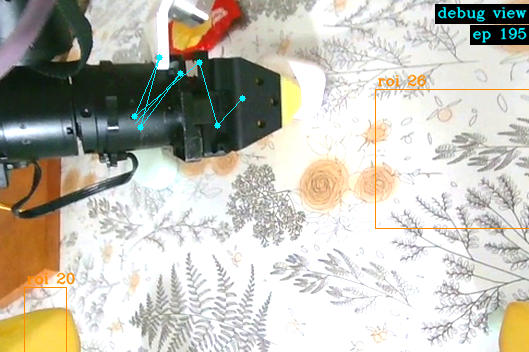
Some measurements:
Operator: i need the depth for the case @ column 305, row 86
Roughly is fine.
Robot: The distance from the camera to the case @ column 305, row 86 is 32 cm.
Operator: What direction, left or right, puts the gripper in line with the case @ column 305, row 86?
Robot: With the gripper as reference, the case @ column 305, row 86 sits to the right.
